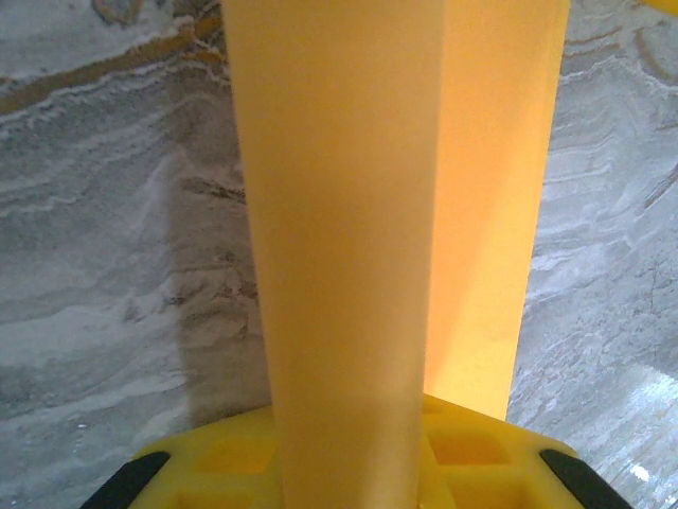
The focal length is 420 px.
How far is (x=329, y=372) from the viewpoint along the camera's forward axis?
4.6 cm

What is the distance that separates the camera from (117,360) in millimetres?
66

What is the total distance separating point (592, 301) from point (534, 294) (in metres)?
0.030

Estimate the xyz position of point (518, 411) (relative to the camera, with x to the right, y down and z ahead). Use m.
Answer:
(0.053, 0.048, 0.126)

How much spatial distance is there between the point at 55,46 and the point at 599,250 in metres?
0.132

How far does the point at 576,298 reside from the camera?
12.2 cm

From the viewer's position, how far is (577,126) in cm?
10.0

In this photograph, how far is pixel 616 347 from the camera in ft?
0.471

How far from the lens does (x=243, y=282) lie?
7.2 centimetres

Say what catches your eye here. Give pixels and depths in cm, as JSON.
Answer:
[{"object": "sheet", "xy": [339, 212], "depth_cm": 4.2}]

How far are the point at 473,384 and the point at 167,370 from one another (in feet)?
0.242

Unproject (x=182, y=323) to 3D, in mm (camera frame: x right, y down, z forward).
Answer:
(-27, 11, 69)

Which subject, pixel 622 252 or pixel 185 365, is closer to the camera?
pixel 185 365

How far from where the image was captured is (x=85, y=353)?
0.063 m

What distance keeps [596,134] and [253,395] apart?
0.102m

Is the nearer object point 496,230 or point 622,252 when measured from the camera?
point 496,230

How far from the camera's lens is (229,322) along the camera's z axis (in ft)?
0.239
